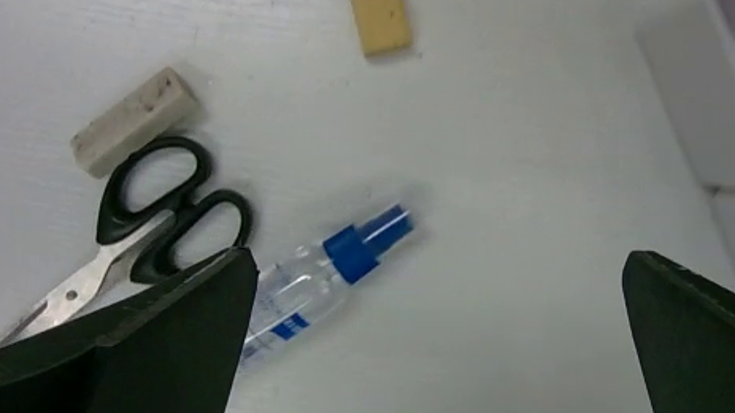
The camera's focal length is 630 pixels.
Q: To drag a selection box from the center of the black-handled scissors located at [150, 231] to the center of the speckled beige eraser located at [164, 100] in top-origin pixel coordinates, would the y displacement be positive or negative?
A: negative
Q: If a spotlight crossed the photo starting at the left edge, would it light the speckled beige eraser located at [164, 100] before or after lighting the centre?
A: before
